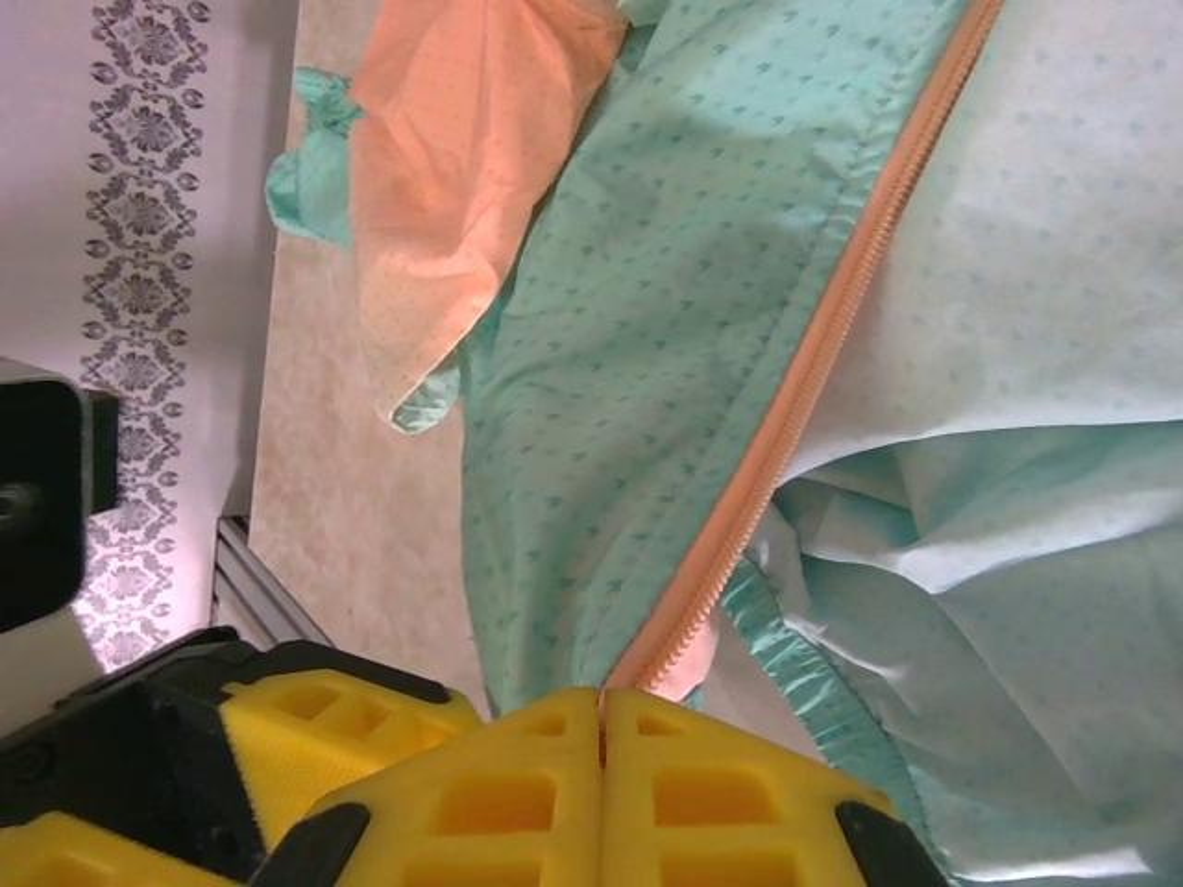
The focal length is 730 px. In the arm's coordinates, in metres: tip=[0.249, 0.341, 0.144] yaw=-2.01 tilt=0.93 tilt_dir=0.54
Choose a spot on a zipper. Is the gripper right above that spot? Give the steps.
Zipper: at (684, 610)
Going straight down, the gripper lands at: (965, 602)
Offset right in the picture ≈ -0.001 m
Offset up in the picture ≈ 0.012 m
Picture right, in the arm's axes = (cos(yaw), sin(yaw)) = (cos(-2.01), sin(-2.01)) = (-0.425, -0.905)
Picture up, in the arm's axes = (-sin(yaw), cos(yaw)) = (0.905, -0.425)
Move = offset right · picture right + offset up · picture up = -0.001 · (-0.425, -0.905) + 0.012 · (0.905, -0.425) = (0.011, -0.004) m
New position = tip + move = (0.249, 0.341) + (0.011, -0.004) = (0.260, 0.337) m
Distance to move = √(0.011² + (-0.004)²) = 0.012 m
Lined up (within 0.02 m)? 0.012 < 0.02, so yes
